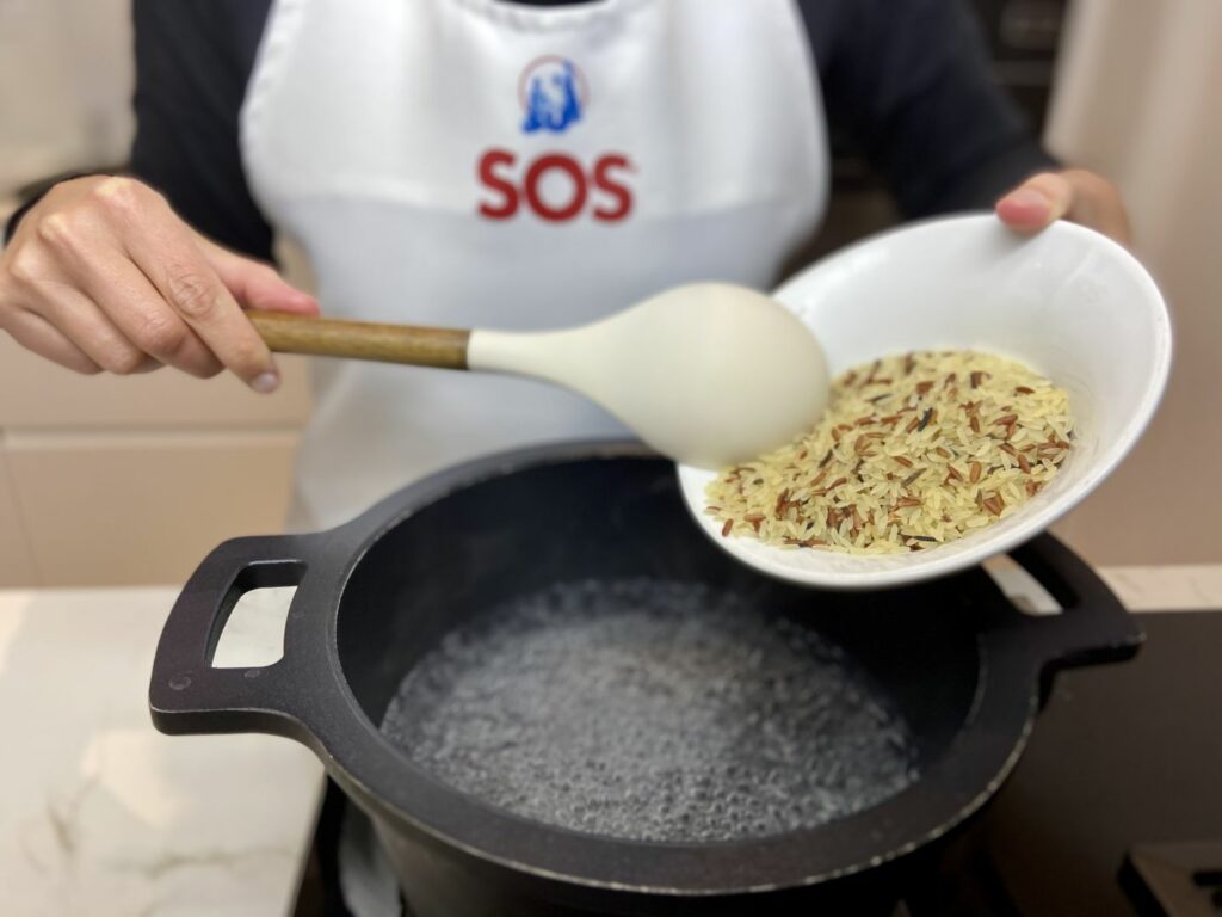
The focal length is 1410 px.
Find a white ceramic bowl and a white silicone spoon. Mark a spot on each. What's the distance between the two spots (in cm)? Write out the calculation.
White ceramic bowl: at (995, 313), depth: about 50.7 cm
White silicone spoon: at (628, 367), depth: about 52.7 cm
Difference in the image plane: about 13.2 cm
Depth difference = 52.7 - 50.7 = 2.0 cm
Total distance = sqrt(difference in the image plane^2 + depth difference^2) = sqrt(13.2^2 + 2.0^2) = 13.4 cm
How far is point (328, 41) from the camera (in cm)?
63.2
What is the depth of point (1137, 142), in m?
0.691
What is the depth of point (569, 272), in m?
0.672
